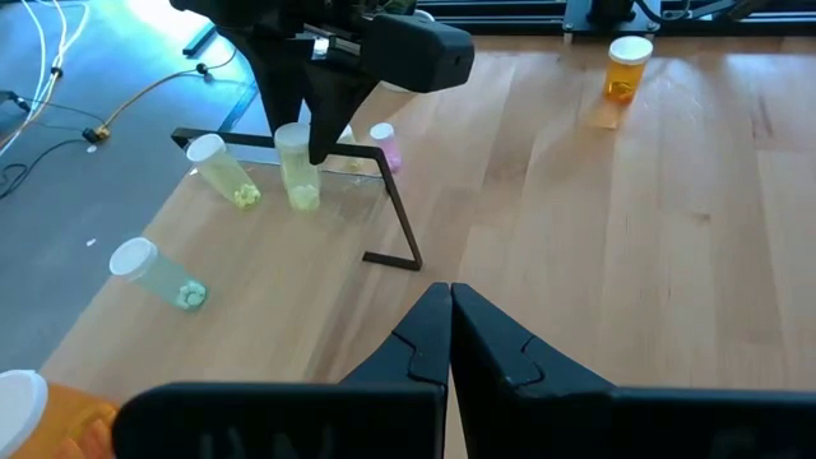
**Question:** To protect a centred gripper from the yellowish medicine bottle near (x=630, y=49), on which side should a bumper pad go, right or left?
**Answer:** right

**Question:** Along the camera's left-right direction, which way would the smaller bottle near (x=140, y=263) have to move to get farther from the pink bottle near (x=380, y=133): right or left?
**Answer:** left

**Question:** Which would be the incorrect pick if the instruction was 'take the one on the right in this view', the pink bottle near (x=380, y=133) or the yellowish medicine bottle near (x=630, y=49)?
**Answer:** the pink bottle

**Question:** If this picture were rotated 90 degrees clockwise, which of the yellowish medicine bottle near (x=630, y=49) or the smaller bottle near (x=140, y=263) would be further left?
**Answer:** the smaller bottle

**Question:** Would shoving the smaller bottle near (x=140, y=263) rightward bring it closer to the middle of the picture?
**Answer:** yes

